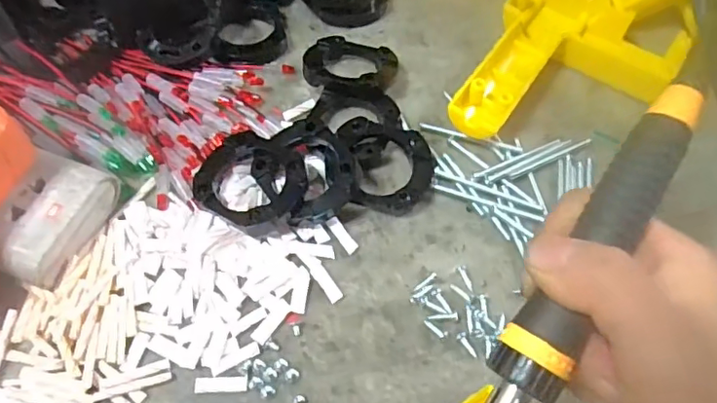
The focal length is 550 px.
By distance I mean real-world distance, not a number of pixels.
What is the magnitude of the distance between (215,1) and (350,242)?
0.170m

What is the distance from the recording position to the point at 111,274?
0.270 metres

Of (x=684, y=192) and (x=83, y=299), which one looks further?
(x=684, y=192)

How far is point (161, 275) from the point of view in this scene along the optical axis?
0.899 ft

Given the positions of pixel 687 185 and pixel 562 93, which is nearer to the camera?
pixel 687 185

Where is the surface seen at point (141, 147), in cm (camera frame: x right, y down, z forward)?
(-11.8, -2.9, 30.2)

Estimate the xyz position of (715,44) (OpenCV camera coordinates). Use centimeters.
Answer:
(22.5, -9.9, 34.9)

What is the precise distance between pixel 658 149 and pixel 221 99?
236mm

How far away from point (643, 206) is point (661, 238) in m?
0.016

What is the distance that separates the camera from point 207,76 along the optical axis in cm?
33.6

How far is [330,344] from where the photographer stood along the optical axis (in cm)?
26.4

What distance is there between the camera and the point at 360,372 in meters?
0.257

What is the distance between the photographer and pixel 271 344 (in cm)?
26.0

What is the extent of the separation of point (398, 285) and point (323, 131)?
9.2cm

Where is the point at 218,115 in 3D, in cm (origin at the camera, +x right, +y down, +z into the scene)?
(-8.1, -5.0, 32.2)

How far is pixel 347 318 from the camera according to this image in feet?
0.889

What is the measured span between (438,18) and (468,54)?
39mm

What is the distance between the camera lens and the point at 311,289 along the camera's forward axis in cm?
27.6

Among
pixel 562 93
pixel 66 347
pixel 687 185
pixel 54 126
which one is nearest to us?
pixel 66 347

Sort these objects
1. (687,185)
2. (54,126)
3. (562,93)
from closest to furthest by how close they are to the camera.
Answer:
(54,126) → (687,185) → (562,93)

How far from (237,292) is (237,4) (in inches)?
8.41

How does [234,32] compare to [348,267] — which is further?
[234,32]

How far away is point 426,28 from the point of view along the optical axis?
1.282 ft
